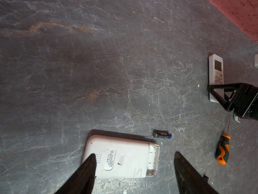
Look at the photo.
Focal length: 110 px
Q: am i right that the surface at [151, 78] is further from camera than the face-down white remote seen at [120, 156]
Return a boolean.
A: True
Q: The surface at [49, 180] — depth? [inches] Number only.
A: 5.9
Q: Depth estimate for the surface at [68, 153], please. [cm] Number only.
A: 16.0
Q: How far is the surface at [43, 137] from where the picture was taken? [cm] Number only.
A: 15.0
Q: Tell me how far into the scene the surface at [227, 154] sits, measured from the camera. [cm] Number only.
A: 27.9
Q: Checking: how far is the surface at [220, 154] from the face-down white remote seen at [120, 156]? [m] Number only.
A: 0.289
